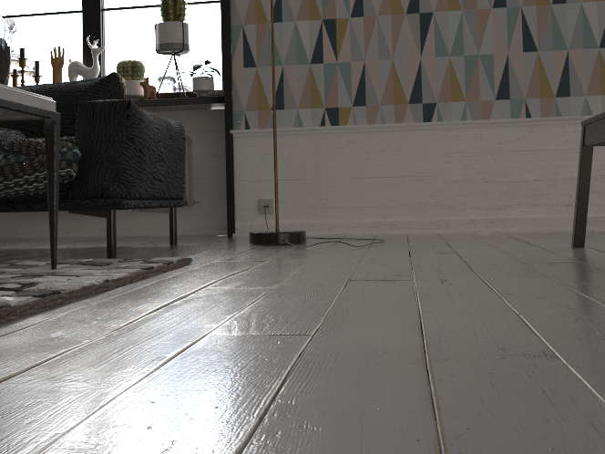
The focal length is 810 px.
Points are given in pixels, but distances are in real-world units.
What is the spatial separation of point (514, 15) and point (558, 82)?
0.42 metres

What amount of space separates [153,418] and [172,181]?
8.89 feet

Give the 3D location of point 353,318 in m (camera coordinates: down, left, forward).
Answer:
(0.15, -0.08, 1.37)

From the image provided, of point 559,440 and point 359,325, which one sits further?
point 359,325

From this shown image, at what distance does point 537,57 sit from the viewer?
4.29 meters

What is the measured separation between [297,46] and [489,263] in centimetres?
239

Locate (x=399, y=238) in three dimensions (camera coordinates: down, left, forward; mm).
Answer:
(52, -466, 3960)

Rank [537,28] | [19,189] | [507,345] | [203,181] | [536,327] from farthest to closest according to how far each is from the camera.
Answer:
[203,181]
[537,28]
[19,189]
[536,327]
[507,345]

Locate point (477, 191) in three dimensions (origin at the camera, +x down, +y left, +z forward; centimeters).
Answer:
(-19, -92, 435)

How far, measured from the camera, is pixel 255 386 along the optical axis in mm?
876

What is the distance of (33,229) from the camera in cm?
495

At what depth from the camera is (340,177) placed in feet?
14.5

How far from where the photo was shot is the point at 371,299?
5.26 ft

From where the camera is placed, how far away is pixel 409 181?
4.39 metres

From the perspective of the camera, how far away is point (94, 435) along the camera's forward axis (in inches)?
27.4

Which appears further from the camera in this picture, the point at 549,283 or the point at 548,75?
the point at 548,75

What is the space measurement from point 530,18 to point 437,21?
477 millimetres

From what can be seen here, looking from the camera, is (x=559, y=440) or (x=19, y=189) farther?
(x=19, y=189)

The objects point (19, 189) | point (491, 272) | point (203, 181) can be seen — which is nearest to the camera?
point (491, 272)

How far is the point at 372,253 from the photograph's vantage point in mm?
2892

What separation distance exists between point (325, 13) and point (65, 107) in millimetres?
1668

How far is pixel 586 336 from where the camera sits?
3.78 ft

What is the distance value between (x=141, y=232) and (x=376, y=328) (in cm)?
375
